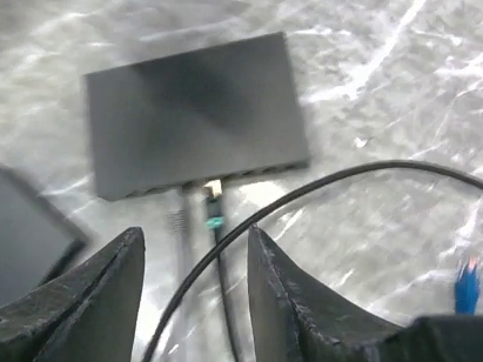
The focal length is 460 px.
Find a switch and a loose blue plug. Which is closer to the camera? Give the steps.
Switch: pixel (196, 114), depth ≈ 33.9 cm
Loose blue plug: pixel (465, 285), depth ≈ 29.5 cm
Compare the depths: 29.5 < 33.9
Closer: loose blue plug
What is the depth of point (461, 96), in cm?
33.2
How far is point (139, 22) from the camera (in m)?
0.392
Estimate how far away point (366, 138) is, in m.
0.339
